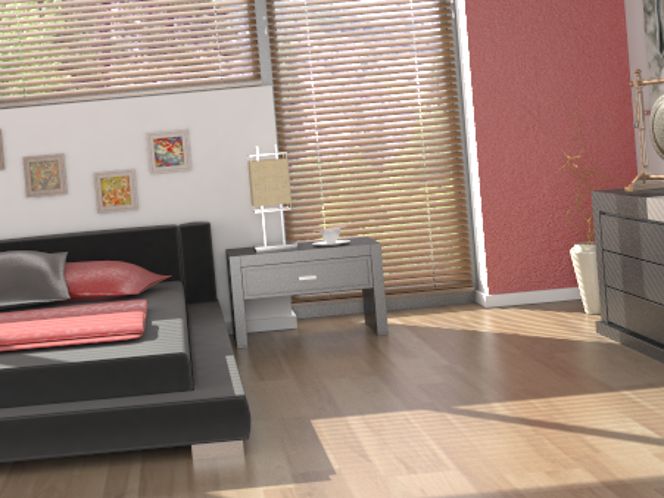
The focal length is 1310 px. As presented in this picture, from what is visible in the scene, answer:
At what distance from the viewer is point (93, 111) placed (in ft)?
20.6

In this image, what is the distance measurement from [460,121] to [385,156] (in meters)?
0.43

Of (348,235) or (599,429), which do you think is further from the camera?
(348,235)

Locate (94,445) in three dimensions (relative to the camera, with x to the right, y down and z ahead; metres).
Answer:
(-0.72, 0.60, 3.96)

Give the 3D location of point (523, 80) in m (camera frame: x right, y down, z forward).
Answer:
(0.95, -0.84, 6.63)

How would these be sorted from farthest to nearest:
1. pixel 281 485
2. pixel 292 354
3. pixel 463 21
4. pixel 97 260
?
pixel 463 21
pixel 97 260
pixel 292 354
pixel 281 485

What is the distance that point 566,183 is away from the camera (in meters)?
6.70

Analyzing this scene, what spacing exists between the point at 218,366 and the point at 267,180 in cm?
174

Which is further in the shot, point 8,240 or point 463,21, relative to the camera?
point 463,21

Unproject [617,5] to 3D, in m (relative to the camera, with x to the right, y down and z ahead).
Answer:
(1.42, -1.22, 6.65)

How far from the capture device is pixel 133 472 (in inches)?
154

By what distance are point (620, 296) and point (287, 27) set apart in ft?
7.36

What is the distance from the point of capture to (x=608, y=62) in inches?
263

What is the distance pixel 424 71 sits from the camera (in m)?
6.80

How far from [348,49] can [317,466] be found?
3.27 meters

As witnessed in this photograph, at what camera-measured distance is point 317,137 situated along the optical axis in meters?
6.72

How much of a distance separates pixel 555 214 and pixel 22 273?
8.92 ft

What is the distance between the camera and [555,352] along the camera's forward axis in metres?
5.36

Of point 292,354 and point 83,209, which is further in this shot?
point 83,209

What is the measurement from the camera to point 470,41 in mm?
6579

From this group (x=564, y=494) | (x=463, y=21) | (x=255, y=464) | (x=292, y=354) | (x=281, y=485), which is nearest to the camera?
(x=564, y=494)

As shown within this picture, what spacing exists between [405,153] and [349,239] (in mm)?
657

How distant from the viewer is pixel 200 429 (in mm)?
3997
